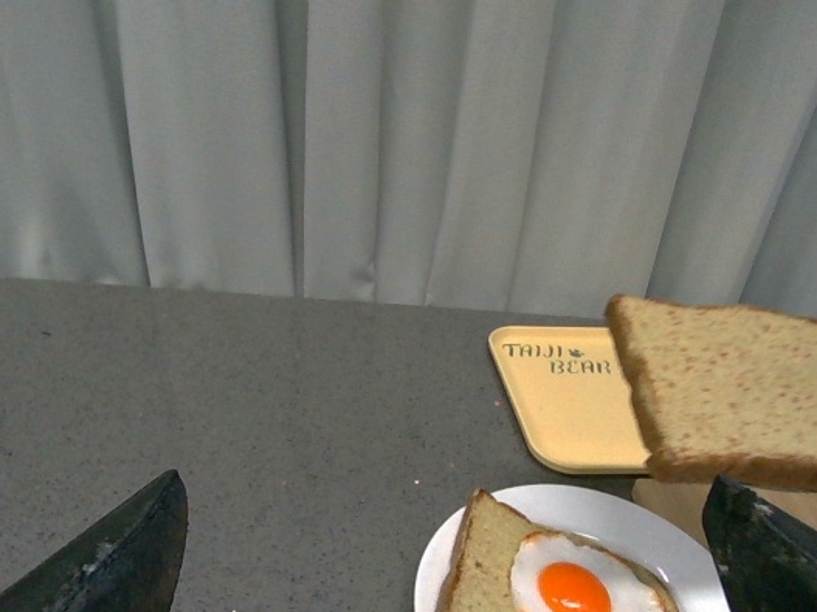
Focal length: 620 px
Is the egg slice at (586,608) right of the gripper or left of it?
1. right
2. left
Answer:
1.
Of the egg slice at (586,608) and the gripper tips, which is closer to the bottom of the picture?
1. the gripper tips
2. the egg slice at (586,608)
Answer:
2.
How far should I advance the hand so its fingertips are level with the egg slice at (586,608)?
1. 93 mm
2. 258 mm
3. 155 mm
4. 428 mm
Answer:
3.
